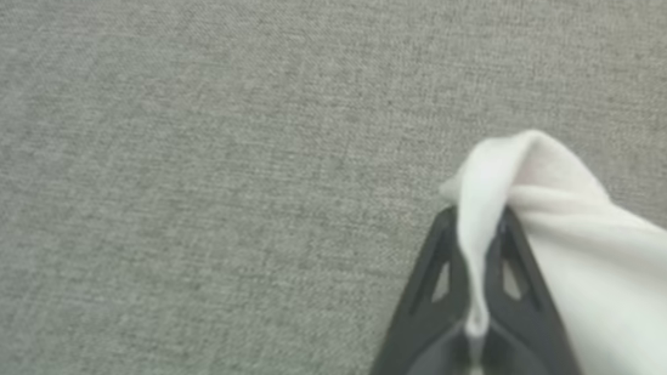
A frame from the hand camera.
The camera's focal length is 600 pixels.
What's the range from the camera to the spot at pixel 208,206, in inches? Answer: 5.5 in
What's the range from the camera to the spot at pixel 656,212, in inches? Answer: 4.9 in
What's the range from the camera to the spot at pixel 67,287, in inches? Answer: 5.3 in
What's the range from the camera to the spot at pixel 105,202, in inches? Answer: 5.7 in
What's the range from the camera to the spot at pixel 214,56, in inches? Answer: 6.7 in
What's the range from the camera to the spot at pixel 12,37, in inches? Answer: 7.3 in
